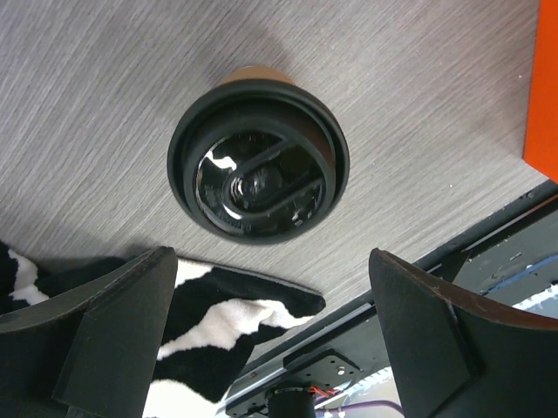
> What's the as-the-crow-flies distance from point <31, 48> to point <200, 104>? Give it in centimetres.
14.4 centimetres
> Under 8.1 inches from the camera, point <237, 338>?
No
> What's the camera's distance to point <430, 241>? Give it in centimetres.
33.1 centimetres
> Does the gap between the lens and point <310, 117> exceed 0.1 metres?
Yes
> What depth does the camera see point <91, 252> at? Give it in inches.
12.2 inches
